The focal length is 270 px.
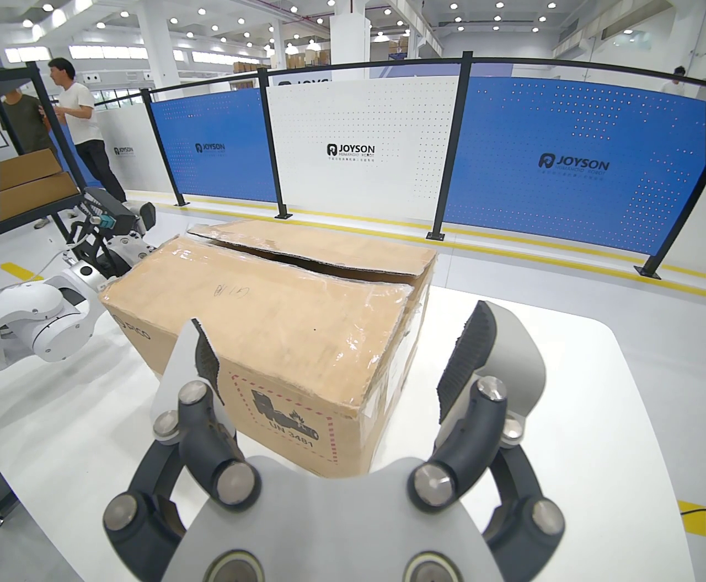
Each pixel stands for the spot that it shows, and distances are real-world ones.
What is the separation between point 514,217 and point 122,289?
7.537 feet

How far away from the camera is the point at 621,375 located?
0.365 meters

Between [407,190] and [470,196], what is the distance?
0.490m

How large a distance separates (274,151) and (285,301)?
2.519m

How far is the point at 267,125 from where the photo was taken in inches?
88.49

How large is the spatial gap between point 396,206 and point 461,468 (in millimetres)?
2385

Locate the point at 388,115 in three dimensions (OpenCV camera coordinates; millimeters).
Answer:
(283, -1249, 1933)

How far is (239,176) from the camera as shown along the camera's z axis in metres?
2.622

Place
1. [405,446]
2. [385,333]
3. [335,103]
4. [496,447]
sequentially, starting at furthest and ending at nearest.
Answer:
[335,103] > [405,446] > [385,333] > [496,447]

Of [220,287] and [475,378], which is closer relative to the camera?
[475,378]

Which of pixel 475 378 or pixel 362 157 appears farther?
pixel 362 157

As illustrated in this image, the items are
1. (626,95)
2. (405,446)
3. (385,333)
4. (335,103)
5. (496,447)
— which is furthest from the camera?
(335,103)

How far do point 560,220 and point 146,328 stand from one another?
7.820 ft

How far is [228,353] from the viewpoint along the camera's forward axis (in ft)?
0.668

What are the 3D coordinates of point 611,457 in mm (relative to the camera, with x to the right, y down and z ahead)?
(294, 194, 277)

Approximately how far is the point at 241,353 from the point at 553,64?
226.5cm

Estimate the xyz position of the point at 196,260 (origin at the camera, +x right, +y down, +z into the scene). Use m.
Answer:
(-0.169, -0.026, 0.292)

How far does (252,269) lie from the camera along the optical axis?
0.901 feet

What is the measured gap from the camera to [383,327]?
0.212m

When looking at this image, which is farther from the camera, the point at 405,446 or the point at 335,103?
the point at 335,103

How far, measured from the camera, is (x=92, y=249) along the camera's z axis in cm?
33.9

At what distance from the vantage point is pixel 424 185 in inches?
83.71

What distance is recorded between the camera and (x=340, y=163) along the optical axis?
224.6 cm
